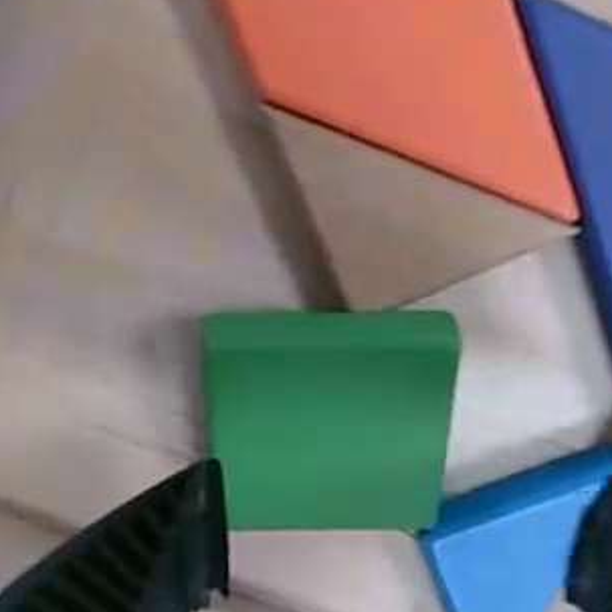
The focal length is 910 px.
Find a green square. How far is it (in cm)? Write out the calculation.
Pixel: (326, 402)
Edges: (209, 421), (449, 421)
Size in pixels = 449 − 209 = 240 px
Real size ≈ 3.6 cm
Distance = focal length × real size / size in pixels = 910 × 3.6 / 240 = 13.7 cm
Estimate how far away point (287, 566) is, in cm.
15.8
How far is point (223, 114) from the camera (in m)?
0.134
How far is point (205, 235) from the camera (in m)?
0.140
